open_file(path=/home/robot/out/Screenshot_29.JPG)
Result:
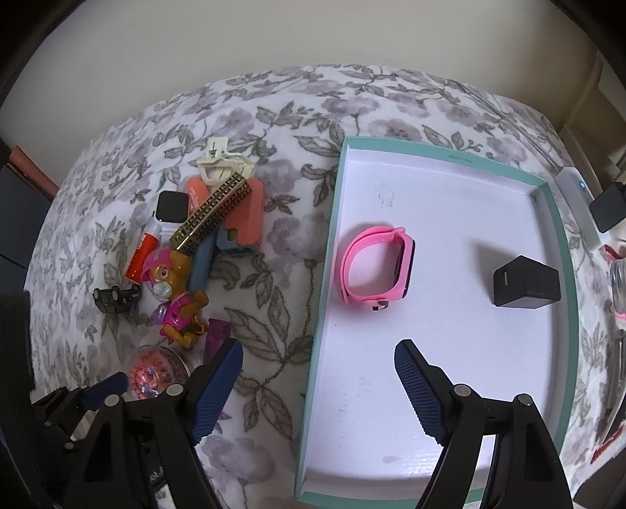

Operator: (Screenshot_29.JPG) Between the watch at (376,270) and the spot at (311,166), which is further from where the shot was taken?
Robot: the spot at (311,166)
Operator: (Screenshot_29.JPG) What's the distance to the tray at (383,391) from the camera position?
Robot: 15 cm
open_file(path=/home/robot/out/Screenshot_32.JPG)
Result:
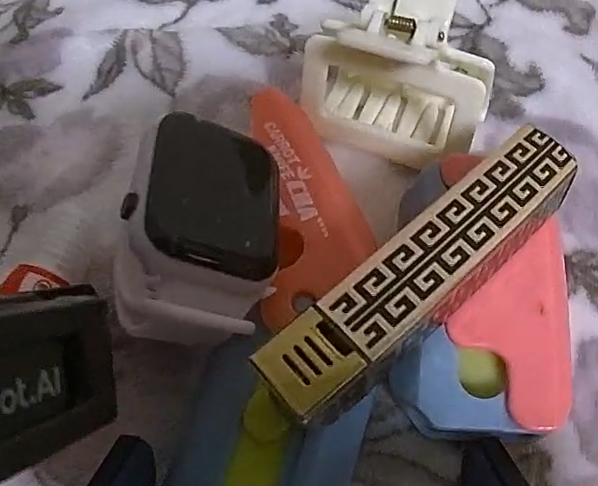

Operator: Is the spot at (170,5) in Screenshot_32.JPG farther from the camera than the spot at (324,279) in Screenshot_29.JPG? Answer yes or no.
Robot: yes
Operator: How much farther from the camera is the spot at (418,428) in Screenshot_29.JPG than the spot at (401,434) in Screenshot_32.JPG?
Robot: 2 cm
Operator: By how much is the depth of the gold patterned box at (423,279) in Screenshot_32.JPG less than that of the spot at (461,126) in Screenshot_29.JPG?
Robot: 13 cm
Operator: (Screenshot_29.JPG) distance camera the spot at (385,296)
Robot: 16 cm
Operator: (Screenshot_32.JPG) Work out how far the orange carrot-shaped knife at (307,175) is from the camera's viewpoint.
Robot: 13 cm
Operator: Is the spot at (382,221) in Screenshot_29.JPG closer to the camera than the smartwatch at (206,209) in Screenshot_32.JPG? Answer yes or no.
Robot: no
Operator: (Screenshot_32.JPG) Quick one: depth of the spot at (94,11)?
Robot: 22 cm
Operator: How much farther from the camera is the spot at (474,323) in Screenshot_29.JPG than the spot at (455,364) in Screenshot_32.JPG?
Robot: 5 cm
